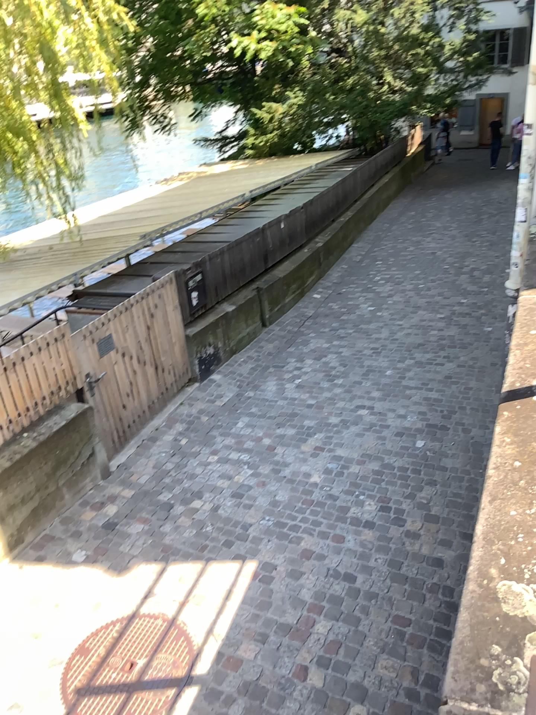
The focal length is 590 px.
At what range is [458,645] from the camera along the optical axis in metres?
1.43

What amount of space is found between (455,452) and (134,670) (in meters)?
2.82

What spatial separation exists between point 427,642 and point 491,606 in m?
1.91

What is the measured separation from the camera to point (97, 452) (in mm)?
4805

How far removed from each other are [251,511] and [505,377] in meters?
2.48

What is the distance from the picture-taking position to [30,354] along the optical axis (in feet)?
13.5

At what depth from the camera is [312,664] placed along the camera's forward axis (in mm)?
3104

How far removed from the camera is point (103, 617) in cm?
352

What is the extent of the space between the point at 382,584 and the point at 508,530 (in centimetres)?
207

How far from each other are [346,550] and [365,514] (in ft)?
1.27

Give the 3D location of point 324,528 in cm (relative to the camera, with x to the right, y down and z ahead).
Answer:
(38, 119, 409)

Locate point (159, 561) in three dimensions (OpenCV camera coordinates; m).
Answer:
(-0.73, 1.36, 3.94)

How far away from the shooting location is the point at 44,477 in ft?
13.9

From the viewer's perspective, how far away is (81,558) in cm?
400

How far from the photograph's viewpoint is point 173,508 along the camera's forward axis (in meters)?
4.43

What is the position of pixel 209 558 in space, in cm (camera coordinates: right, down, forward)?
(-39, 134, 393)

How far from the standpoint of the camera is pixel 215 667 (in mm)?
3123
